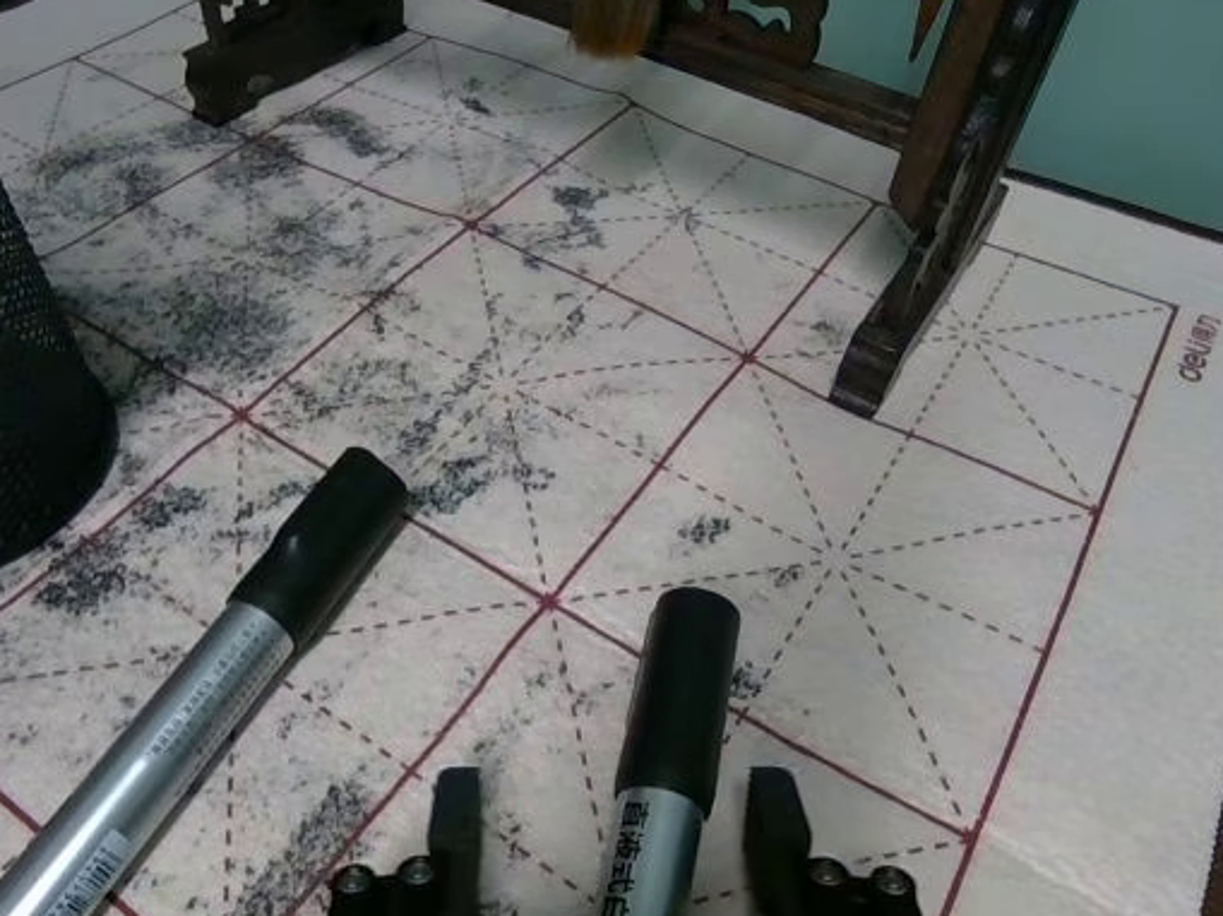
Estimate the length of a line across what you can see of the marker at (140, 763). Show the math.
Real size ≈ 1.6 cm
Edges: (116, 743), (181, 796)
Apparent size = √((181 - 116)² + (796 - 743)²) = 84 px
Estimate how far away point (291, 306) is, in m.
0.28
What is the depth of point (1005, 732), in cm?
20.0
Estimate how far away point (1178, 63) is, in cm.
30.7
